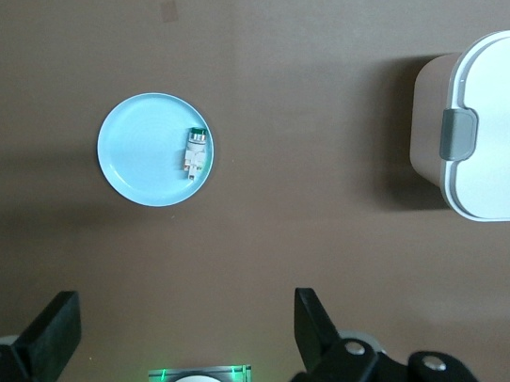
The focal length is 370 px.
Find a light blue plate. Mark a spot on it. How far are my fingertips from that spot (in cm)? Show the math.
Where the fingertips would meet: pixel (189, 297), depth ≈ 16.4 cm
Light blue plate: pixel (138, 151), depth ≈ 59.6 cm
Forward = object depth - fingertip depth = 59.6 - 16.4 = 43.2 cm
Right of the fingertips ≈ -10.9 cm
Down from the fingertips ≈ -7.5 cm
Straight-line distance = √(forward² + right² + down²) = √(43.2² + (-10.9)² + (-7.5)²) = 45.2 cm
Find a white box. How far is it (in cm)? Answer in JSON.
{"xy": [477, 128], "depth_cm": 44.3}
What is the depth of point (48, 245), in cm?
63.4
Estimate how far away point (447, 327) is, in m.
0.681
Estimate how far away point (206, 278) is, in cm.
65.3
